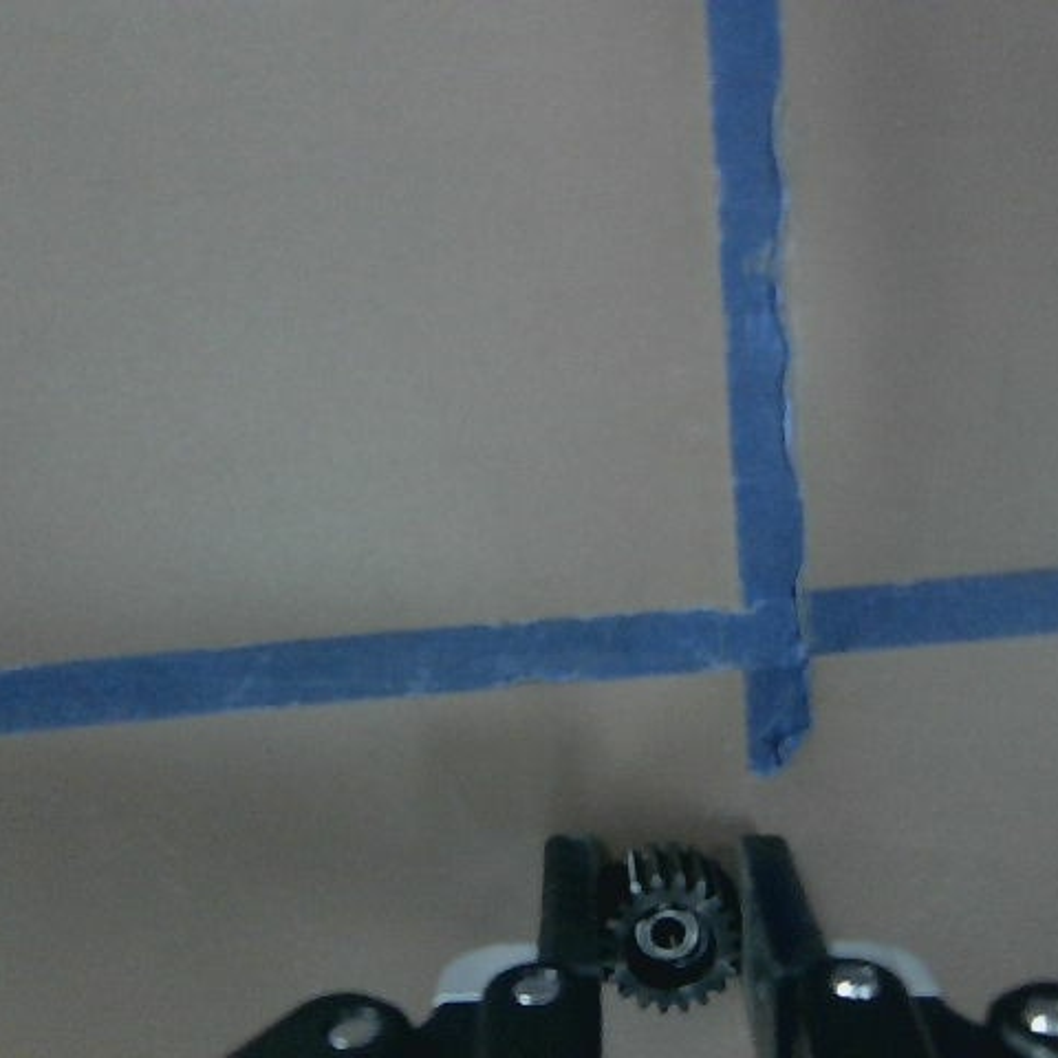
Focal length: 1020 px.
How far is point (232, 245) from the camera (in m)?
0.141
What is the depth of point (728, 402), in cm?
14.7
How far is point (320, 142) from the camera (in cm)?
14.0
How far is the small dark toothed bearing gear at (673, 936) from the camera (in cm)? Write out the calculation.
True size ≈ 2.3 cm
Endpoints: (673, 845), (673, 1003)
Apparent size = 1003 - 845 = 158 px
Depth = focal length × true size / apparent size = 1020 × 2.3 / 158 = 14.8 cm
